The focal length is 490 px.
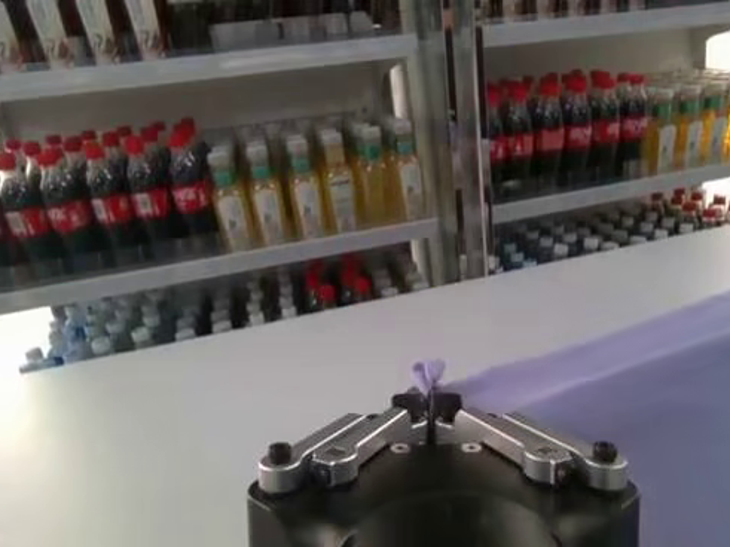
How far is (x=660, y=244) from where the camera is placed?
560mm

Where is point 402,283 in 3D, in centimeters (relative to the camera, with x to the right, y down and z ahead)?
(8.8, 2.3, 114.2)

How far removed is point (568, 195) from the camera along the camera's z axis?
3.507 feet

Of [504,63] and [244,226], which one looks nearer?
[244,226]

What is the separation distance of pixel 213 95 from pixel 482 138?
68.0cm

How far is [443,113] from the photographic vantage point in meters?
0.899

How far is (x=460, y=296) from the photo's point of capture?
19.72 inches

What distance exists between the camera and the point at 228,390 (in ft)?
1.306

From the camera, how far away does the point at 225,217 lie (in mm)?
969

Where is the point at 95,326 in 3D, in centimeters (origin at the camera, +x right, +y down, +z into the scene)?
(-59.0, 11.7, 111.1)

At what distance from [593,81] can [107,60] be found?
3.237ft

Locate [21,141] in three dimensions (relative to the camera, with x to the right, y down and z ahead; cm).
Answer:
(-79.0, -30.2, 117.8)

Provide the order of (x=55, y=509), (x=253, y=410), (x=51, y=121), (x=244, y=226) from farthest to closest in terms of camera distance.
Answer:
(x=51, y=121), (x=244, y=226), (x=253, y=410), (x=55, y=509)

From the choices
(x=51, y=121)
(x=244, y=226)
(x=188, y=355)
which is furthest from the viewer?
(x=51, y=121)

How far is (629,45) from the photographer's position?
1.383 meters

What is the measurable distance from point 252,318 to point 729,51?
5.021 feet

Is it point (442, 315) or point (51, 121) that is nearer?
point (442, 315)

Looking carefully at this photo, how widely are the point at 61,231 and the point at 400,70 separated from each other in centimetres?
81.2

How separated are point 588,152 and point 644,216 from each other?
35.8 centimetres

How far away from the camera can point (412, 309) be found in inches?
19.14

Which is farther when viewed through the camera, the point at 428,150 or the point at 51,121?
the point at 51,121

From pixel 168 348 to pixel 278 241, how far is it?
0.541m

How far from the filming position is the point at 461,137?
2.915ft
